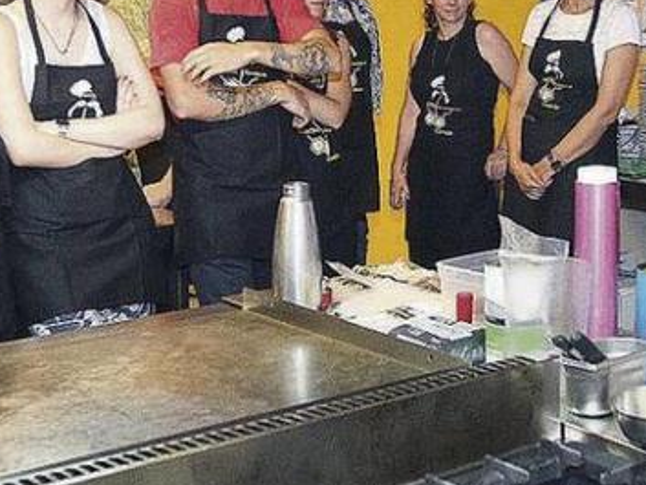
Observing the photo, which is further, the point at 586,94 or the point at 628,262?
the point at 586,94

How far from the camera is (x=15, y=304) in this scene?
283cm

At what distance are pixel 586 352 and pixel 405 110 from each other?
9.23ft

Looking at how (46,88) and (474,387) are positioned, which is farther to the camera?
(46,88)

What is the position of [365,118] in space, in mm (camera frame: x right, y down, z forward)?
(137, -405, 4066)

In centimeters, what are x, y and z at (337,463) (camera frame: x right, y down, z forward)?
(2, 24, 137)

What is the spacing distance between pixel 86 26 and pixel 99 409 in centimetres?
159

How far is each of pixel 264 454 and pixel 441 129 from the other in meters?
3.00

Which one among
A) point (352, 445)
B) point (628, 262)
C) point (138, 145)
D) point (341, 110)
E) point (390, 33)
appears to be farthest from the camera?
point (390, 33)

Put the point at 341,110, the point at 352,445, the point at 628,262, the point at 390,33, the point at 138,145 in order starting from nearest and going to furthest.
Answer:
the point at 352,445
the point at 628,262
the point at 138,145
the point at 341,110
the point at 390,33

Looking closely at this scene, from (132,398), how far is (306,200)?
626mm

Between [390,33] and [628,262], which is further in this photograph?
[390,33]

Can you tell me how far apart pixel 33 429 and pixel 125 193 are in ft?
4.86

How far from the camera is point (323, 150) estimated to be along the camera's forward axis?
11.5 feet

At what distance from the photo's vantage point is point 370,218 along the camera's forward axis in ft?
18.6

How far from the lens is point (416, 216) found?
14.3 feet

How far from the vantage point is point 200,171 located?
10.8 ft

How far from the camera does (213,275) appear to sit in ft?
10.8

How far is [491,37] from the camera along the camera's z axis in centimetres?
419

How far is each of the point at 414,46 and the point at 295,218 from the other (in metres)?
2.49

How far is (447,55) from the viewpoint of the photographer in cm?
422

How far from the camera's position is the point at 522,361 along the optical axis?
1.54 meters

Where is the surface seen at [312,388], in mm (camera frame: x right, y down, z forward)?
(-12, 176, 1539)
